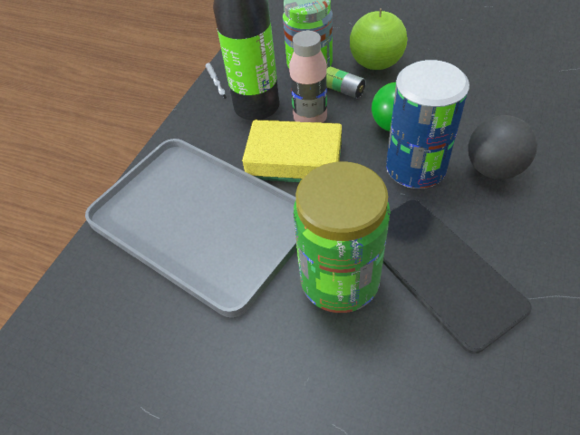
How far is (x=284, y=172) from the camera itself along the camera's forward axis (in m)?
0.543

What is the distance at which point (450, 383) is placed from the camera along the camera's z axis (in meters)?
0.409

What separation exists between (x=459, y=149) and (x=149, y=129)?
139.5 cm

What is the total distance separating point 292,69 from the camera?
55.3cm

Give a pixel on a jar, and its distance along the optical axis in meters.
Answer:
(341,235), 0.355 meters

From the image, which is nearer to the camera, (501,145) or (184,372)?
(184,372)

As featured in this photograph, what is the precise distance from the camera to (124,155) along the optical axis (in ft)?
5.515

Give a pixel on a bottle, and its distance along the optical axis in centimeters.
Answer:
(308, 78), 54.9 centimeters

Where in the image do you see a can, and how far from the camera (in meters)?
[425, 122], 0.457 meters

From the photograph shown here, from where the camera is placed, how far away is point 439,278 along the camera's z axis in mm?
459

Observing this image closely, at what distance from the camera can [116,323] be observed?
46.3cm

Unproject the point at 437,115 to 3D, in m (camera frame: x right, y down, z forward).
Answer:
(0.134, -0.093, 0.449)

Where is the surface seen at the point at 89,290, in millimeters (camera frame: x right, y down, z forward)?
(-199, 72, 488)

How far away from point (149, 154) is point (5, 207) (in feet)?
4.088

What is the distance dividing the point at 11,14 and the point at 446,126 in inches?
98.55

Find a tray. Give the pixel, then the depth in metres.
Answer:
(199,225), 0.523 metres

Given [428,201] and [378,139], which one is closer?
[428,201]

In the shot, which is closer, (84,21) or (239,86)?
(239,86)

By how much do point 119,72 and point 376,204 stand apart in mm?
1859

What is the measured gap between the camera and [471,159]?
0.522m

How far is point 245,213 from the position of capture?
1.734ft
